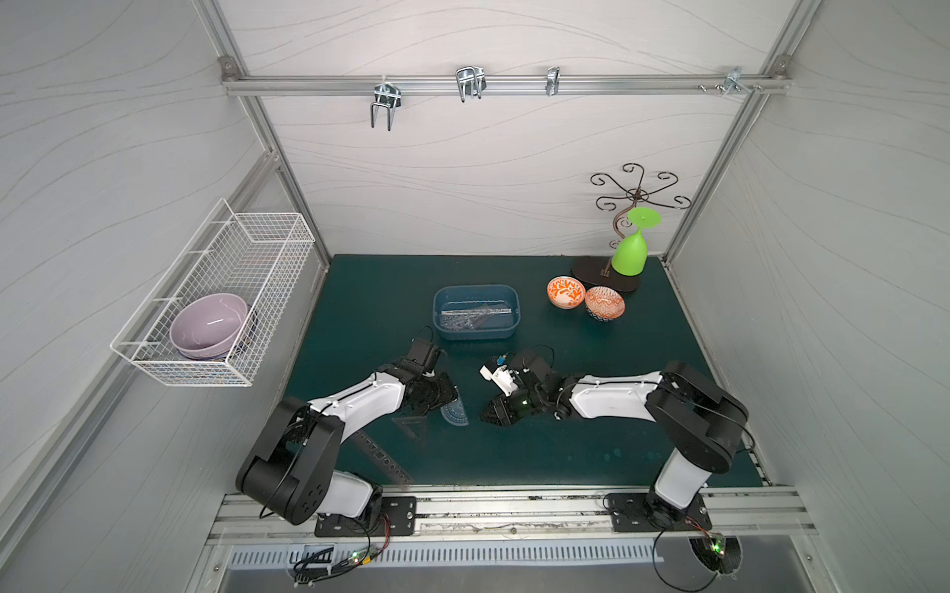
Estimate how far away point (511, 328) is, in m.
0.981
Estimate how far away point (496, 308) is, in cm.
108.9
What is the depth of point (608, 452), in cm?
83.6
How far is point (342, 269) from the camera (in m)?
1.216
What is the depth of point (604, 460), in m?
0.827
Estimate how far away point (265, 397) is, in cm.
92.6
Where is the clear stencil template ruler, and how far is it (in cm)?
(467, 319), 106.4 cm
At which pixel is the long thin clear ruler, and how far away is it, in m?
(470, 312), 1.077 m
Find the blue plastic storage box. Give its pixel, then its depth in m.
(460, 312), 1.080 m
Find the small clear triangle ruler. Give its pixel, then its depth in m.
(418, 431), 0.868 m
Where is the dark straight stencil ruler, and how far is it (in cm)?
(394, 468), 81.5 cm
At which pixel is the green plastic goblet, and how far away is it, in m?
(631, 255), 0.928 m
